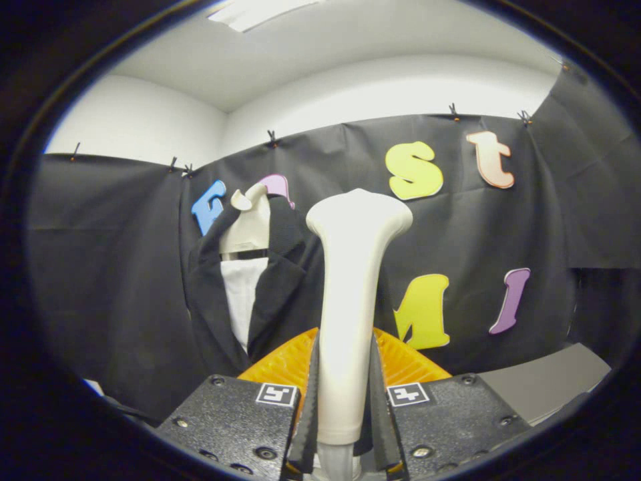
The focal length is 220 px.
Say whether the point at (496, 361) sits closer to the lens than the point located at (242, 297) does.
no

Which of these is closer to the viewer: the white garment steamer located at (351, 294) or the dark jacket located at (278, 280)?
the white garment steamer

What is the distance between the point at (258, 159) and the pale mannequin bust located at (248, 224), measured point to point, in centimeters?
69.5 cm

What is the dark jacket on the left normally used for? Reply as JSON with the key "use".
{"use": "worn over other clothes on the upper body"}

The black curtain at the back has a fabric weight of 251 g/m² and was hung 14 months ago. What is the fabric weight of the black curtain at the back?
251 g/m²

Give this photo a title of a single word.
Letters

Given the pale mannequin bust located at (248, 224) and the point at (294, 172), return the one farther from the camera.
the point at (294, 172)

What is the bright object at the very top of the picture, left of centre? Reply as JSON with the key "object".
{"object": "ceiling light"}

